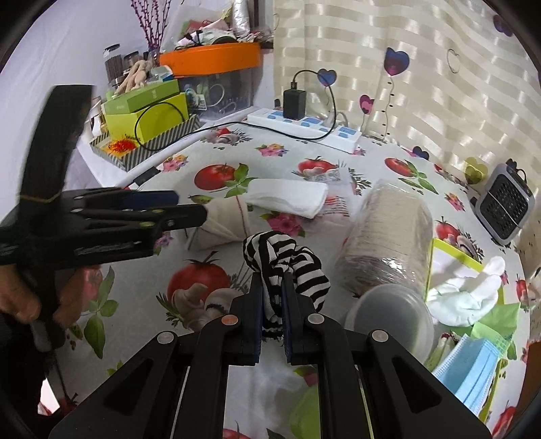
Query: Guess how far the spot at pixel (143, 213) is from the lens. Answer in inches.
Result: around 4.6 inches
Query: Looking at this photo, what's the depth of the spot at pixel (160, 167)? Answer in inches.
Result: around 13.4 inches
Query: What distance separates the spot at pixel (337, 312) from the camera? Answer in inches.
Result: around 6.8 inches
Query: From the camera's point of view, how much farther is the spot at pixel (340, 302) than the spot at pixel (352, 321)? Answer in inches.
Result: around 2.6 inches
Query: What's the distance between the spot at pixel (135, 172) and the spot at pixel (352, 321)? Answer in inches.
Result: around 16.8 inches
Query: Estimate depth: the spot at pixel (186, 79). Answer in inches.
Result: around 17.1 inches
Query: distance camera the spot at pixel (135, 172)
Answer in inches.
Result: around 13.5 inches
